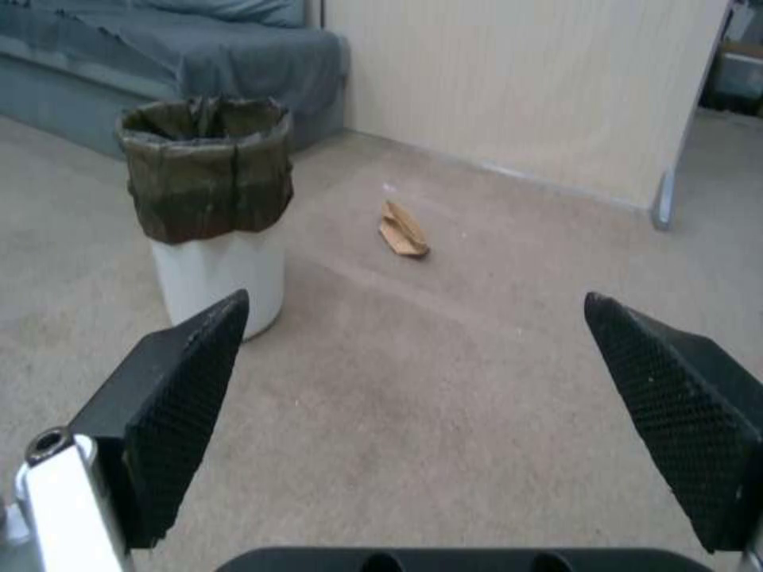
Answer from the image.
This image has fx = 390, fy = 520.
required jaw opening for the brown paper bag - 88 mm
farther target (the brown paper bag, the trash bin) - the brown paper bag
